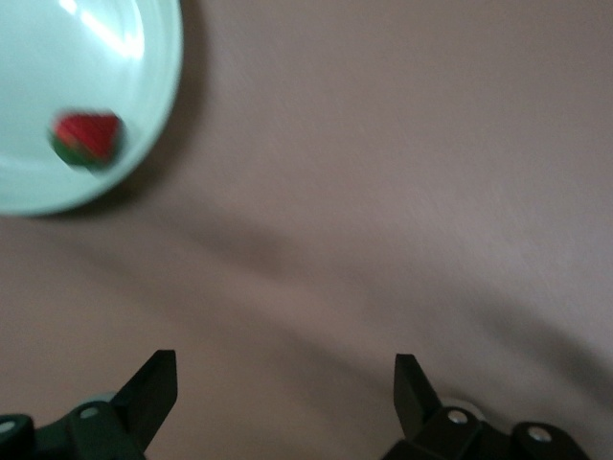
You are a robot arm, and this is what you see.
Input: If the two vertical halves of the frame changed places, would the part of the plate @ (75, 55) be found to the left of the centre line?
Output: no
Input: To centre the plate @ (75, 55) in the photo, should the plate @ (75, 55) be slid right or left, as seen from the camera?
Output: right
